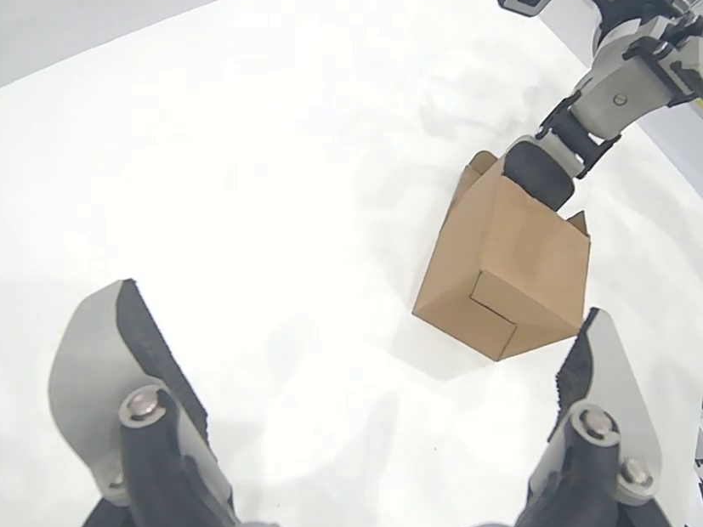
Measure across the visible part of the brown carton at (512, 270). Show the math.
Physical size ≈ 11.2 cm
Endpoints: (482, 352), (538, 202)
Size in pixels = sqrt((538 - 482)^2 + (352 - 202)^2) = 160 px
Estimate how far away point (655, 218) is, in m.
0.513
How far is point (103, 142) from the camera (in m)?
0.241
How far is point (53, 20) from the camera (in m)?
0.914
